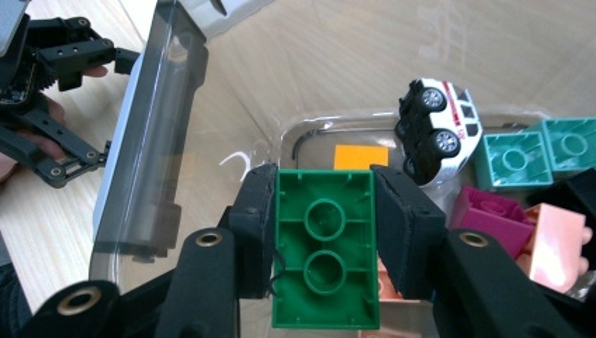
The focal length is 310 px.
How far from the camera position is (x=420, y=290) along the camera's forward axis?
0.251 feet

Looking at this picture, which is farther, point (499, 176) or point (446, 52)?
point (446, 52)

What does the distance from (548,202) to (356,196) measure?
146 millimetres

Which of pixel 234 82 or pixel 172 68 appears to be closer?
pixel 172 68

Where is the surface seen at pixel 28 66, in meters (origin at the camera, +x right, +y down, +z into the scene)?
(-0.179, -0.068, 0.202)

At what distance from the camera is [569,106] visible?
0.681 feet

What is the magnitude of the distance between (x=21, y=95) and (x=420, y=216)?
9.58 inches

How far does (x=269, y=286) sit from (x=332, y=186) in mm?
36

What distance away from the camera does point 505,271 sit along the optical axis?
0.192ft

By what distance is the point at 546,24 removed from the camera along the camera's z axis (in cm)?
23.3

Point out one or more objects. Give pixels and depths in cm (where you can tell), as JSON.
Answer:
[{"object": "white toy car", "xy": [435, 130], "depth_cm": 17.0}, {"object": "magenta brick", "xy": [485, 214], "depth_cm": 16.3}, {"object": "orange tile", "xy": [360, 155], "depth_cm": 18.4}, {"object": "pink brick", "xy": [555, 244], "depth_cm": 15.0}, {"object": "clear plastic container", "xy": [151, 154]}, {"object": "green two-stud brick", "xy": [324, 247]}]

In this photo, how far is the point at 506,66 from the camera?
8.88 inches

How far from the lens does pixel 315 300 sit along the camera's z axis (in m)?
0.09

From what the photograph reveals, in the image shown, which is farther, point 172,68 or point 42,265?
point 42,265

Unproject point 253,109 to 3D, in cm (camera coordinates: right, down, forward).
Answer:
(-3.0, -4.1, 21.1)

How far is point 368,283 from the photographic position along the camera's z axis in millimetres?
88

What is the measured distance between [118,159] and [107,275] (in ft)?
0.12

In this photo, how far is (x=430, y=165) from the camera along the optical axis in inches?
6.72
